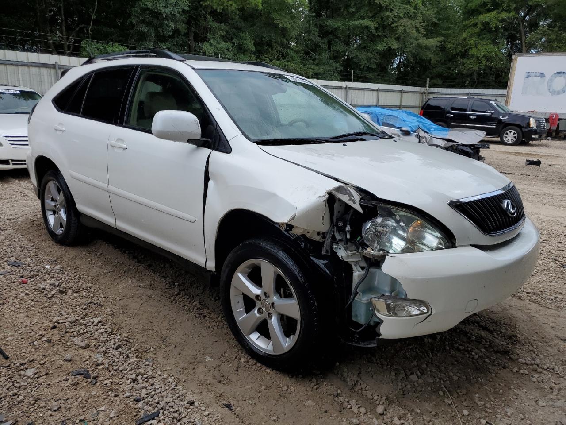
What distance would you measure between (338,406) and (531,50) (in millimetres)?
40638

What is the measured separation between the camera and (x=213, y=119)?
2930 millimetres

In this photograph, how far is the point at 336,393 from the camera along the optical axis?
2537 millimetres

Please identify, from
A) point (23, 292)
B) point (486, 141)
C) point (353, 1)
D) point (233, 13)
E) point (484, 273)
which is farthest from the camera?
point (353, 1)

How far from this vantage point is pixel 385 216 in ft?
7.53

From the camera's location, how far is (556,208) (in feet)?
22.5

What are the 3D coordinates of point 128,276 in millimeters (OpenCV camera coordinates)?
(-1361, 564, 3975)

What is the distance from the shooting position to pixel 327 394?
2.53 m

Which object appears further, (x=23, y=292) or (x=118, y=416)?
(x=23, y=292)

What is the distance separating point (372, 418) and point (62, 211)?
3504 millimetres

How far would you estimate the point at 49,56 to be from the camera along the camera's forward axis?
14.3m

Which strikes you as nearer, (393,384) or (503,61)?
(393,384)

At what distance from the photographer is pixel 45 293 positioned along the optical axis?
358 cm

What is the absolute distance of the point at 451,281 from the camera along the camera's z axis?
219cm

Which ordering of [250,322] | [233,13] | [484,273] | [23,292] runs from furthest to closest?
[233,13] > [23,292] > [250,322] > [484,273]

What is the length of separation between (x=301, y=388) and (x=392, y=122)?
10654mm

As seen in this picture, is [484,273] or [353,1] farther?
[353,1]

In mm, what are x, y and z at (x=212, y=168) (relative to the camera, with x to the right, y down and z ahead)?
(-439, -277, 2801)

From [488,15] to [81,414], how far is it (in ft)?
133

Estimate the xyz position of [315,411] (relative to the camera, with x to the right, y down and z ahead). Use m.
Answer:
(0.18, 1.06, 2.41)

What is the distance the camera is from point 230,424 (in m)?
2.30

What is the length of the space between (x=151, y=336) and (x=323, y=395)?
1254 mm

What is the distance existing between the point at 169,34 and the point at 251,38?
20.9ft
